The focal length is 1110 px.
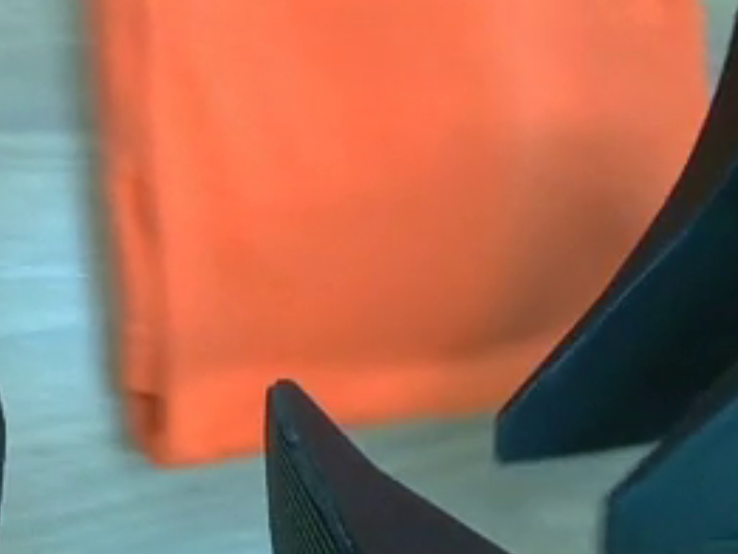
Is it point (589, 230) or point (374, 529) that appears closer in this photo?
point (374, 529)

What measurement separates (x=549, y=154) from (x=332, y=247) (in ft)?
0.288

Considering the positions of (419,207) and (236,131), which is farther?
(419,207)

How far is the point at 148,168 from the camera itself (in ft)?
0.974

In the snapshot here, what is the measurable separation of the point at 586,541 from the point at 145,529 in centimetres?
15.4

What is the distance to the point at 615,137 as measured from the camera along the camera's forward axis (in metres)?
0.389

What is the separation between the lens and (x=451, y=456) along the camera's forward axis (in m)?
0.355

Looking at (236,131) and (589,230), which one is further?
(589,230)

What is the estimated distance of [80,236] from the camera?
298 millimetres

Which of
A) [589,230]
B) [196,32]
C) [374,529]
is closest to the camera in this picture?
[374,529]

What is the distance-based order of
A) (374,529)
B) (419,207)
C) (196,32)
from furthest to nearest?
(419,207), (196,32), (374,529)

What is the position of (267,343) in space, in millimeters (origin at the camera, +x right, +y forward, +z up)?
(-30, 317, -19)

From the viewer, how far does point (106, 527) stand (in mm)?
293

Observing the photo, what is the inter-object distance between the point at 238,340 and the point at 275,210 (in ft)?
0.129

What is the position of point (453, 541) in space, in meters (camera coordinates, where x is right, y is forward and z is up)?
(0.007, 0.094, -0.022)

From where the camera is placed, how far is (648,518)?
22.6cm

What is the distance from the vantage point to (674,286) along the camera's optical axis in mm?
272

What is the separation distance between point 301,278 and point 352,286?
0.017 m

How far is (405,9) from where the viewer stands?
35.2cm

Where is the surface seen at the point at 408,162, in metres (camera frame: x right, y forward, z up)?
(0.011, 0.347, 0.035)

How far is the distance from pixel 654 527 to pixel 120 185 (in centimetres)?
15.9

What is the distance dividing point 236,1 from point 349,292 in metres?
0.091

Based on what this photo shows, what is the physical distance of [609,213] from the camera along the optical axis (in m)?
0.384
